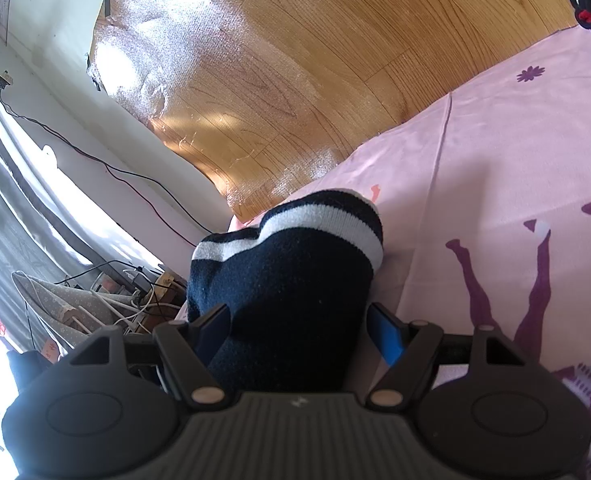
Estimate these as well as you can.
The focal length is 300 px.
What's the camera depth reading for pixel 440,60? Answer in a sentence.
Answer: The camera sees pixel 440,60 at a depth of 272 millimeters.
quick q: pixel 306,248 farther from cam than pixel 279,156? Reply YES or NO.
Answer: NO
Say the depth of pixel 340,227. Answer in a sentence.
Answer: The range from the camera to pixel 340,227 is 144 millimeters.
